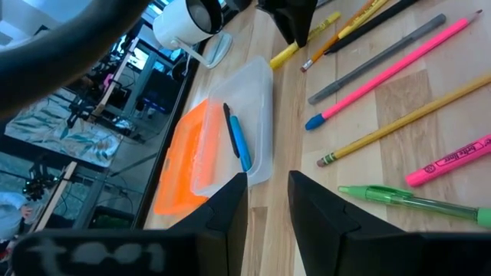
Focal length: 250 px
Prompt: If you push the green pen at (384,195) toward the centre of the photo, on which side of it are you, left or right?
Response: right

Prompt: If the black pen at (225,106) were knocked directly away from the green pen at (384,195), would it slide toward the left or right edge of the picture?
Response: left

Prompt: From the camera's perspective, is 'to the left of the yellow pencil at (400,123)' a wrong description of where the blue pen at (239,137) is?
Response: no

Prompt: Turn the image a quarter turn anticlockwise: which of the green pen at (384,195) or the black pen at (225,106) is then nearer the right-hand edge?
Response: the green pen

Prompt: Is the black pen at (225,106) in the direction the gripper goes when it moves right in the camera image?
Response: no

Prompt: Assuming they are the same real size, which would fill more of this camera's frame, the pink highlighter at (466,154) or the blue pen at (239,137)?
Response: the pink highlighter

